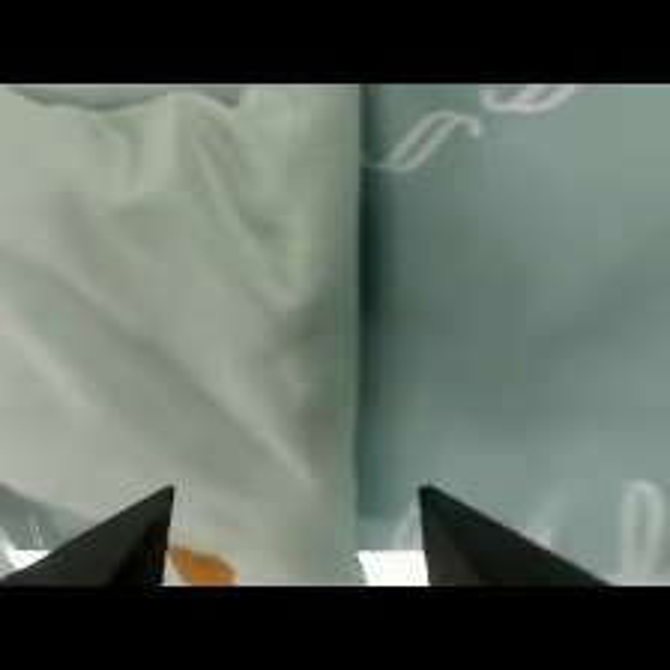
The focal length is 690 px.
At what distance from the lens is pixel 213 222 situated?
0.218 m

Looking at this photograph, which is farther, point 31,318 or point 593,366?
point 31,318

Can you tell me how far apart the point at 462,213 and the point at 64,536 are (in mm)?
255

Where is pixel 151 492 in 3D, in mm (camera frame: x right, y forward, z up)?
(-58, 282, -49)

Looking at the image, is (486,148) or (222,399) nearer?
(486,148)

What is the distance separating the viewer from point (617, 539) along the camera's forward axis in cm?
18.3

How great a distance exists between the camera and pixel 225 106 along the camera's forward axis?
206 millimetres

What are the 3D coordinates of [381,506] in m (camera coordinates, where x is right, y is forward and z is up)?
(0.031, 0.233, -0.046)

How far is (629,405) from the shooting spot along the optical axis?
16.8cm

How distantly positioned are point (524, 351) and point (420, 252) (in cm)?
3.8

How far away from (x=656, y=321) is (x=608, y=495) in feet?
0.162

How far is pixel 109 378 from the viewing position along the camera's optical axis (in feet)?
0.879

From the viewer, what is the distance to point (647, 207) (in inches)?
5.87

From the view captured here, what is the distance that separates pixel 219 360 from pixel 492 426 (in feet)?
0.306

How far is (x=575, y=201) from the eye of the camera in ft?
0.518

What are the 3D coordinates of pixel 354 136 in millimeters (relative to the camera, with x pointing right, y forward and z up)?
(17, 184, 63)

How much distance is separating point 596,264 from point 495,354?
36mm

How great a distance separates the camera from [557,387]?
6.99 inches

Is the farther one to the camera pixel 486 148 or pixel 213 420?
pixel 213 420

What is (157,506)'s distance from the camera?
17.6cm
